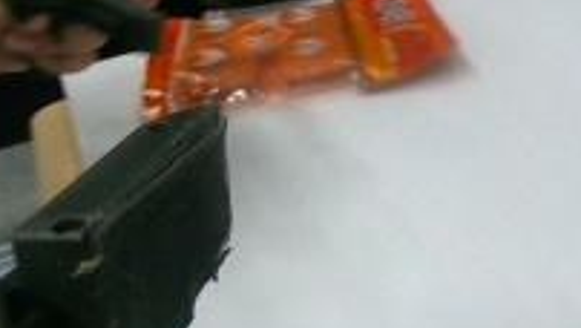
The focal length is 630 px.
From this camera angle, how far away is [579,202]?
13.76 inches

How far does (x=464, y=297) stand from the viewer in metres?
0.318

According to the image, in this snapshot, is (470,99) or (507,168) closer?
(507,168)

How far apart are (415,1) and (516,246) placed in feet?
1.069

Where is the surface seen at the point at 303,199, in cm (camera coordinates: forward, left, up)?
(40.7, -1.0, -2.2)

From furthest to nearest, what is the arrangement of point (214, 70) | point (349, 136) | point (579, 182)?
point (214, 70) → point (349, 136) → point (579, 182)

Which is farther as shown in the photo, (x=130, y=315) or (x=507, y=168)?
(x=507, y=168)

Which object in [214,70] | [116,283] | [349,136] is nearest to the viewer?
[116,283]

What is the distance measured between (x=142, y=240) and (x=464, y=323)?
260 mm

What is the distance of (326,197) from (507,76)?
186mm

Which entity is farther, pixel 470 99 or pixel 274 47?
pixel 274 47

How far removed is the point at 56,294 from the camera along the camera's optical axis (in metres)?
0.070

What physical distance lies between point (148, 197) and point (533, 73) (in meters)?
0.452

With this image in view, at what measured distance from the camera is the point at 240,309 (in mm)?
348

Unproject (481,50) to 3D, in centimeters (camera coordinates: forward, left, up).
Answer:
(51.4, -16.3, 9.7)

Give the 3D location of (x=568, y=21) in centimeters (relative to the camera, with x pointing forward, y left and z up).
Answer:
(52.6, -25.0, 12.8)

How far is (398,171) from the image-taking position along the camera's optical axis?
1.344 ft

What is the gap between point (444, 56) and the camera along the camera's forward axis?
0.516 m

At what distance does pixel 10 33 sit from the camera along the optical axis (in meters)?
0.396

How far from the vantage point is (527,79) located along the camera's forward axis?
0.465m

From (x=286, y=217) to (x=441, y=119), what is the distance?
0.452 feet

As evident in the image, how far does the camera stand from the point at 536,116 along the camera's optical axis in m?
0.425

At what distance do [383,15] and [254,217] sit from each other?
27.2 centimetres
